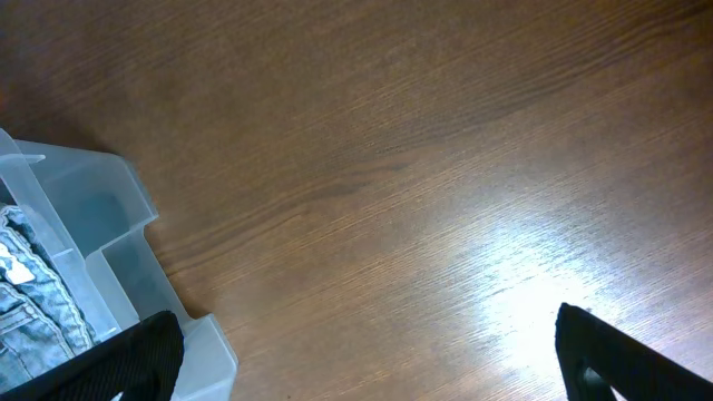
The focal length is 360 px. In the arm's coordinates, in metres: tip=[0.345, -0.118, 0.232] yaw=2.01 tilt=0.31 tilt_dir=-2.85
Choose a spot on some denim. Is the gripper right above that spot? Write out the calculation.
Denim: at (36, 350)
Spot straight below the gripper: (341, 206)
Error right in the picture ≈ -0.204 m
Error up in the picture ≈ -0.084 m
Picture right, in the arm's axes = (cos(yaw), sin(yaw)) = (cos(2.01), sin(2.01)) = (-0.425, 0.905)
Picture up, in the arm's axes = (-sin(yaw), cos(yaw)) = (-0.905, -0.425)
Move = error right × picture right + error up × picture up = -0.204 × (-0.425, 0.905) + (-0.084) × (-0.905, -0.425) = (0.163, -0.149) m
Target = tip + move = (0.345, -0.118) + (0.163, -0.149) = (0.508, -0.267) m
Distance to move = √(0.163² + (-0.149)²) = 0.221 m
Lined up (within 0.02 m)? 0.221 ≥ 0.02, so no
